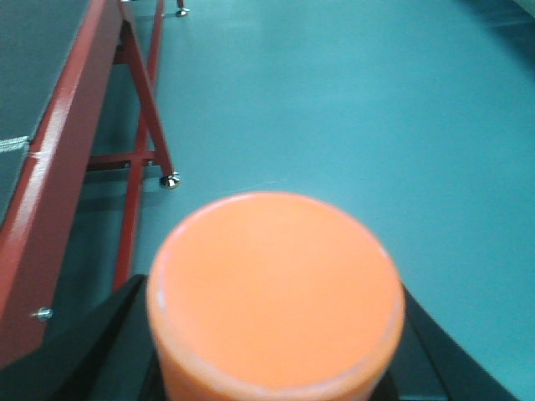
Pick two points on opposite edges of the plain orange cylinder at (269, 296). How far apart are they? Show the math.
Actual size ≈ 5.3 cm
Edges: (146, 296), (404, 296)
Apparent size = 404 - 146 = 258 px
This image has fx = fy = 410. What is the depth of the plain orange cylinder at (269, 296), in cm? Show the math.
Distance = focal length · actual size / apparent size = 410 · 5.3 / 258 = 8.4 cm
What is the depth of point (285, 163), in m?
1.575
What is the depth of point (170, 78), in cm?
204.3
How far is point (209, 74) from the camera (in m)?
2.054
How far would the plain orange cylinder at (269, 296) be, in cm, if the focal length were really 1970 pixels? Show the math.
Distance = focal length · actual size / apparent size = 1970 · 5.3 / 258 = 40.5 cm
